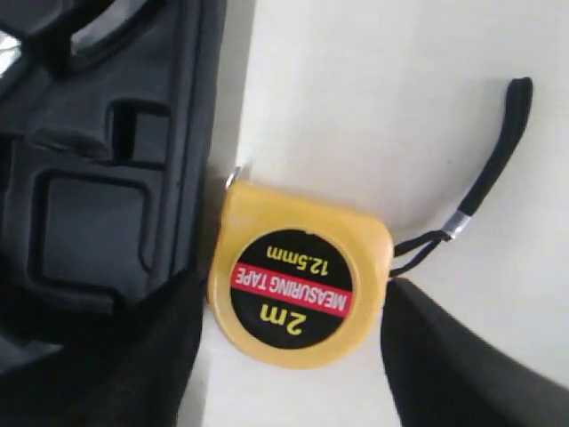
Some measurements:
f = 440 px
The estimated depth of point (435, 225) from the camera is 0.15 m.
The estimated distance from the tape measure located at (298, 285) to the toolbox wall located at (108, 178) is 0.07 m.
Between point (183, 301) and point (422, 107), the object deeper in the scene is point (422, 107).
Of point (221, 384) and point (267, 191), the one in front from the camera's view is point (267, 191).
